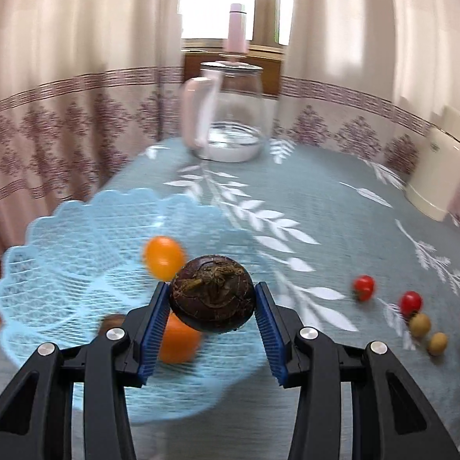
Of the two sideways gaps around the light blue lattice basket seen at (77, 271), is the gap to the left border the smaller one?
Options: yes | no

yes

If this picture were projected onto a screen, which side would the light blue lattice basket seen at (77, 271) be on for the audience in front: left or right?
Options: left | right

left

